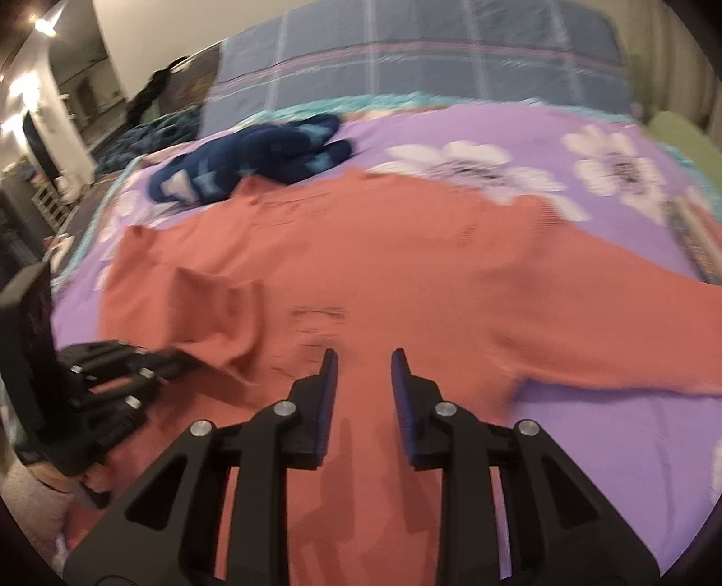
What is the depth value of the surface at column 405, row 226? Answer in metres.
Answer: Maybe 0.210 metres.
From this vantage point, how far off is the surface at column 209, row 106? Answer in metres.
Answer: The camera is 0.707 metres from the surface at column 209, row 106.
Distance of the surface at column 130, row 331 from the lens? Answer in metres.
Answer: Depth: 0.220 metres.
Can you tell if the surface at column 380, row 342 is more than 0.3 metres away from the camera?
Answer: no
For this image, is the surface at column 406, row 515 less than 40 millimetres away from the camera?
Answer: no
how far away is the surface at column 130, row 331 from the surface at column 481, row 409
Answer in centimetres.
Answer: I'd say 32.6 centimetres.
